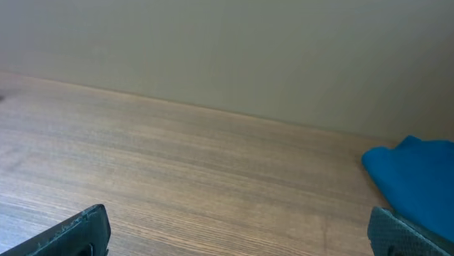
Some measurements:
(1) What left-right shift would put the TCP in line with the blue cloth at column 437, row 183 (mm)?
Solution: 297 millimeters right
(2) how far do I still have to push forward to be even with the blue cloth
Give it in mm.
Solution: 269 millimeters
